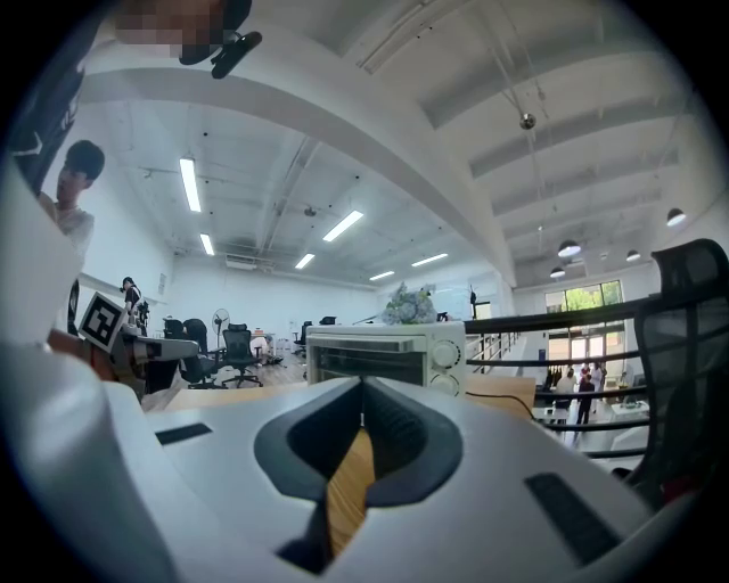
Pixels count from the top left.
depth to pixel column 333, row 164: 2.60 metres.
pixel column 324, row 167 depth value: 2.65 metres.
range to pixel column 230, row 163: 1.97 metres.
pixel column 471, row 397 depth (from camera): 0.49 metres.
